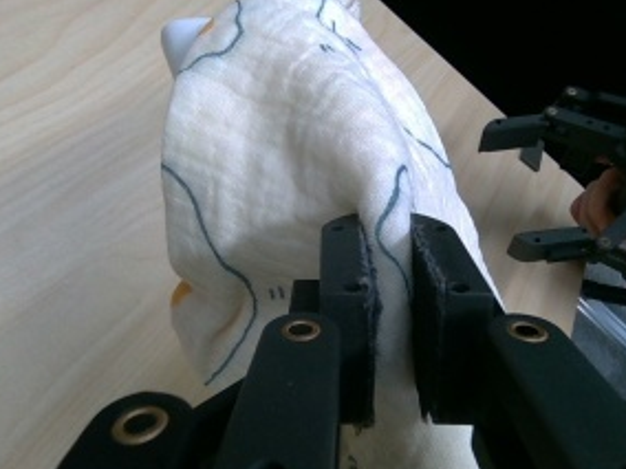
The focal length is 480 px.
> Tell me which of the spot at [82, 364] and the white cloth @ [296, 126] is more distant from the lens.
spot at [82, 364]
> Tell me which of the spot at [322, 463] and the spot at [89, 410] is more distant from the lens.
spot at [89, 410]
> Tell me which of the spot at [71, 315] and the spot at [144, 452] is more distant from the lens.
spot at [71, 315]
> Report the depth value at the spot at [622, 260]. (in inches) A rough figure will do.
10
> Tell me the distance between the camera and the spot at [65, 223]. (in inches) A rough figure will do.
9
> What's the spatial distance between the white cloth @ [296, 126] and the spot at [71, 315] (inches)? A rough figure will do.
6
